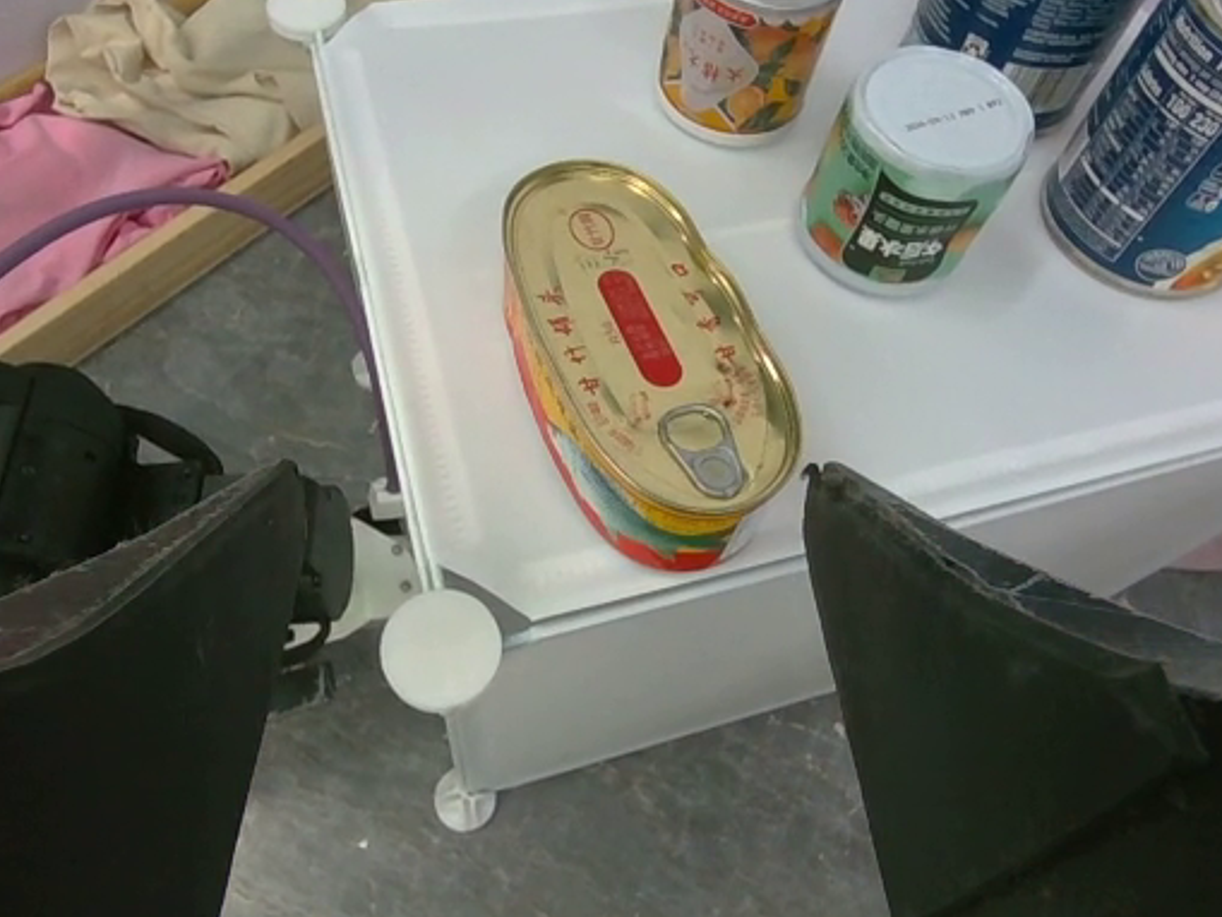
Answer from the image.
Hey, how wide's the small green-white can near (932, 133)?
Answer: 6.2 cm
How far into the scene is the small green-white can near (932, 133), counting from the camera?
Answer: 32.2 cm
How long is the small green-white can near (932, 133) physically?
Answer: 9.1 cm
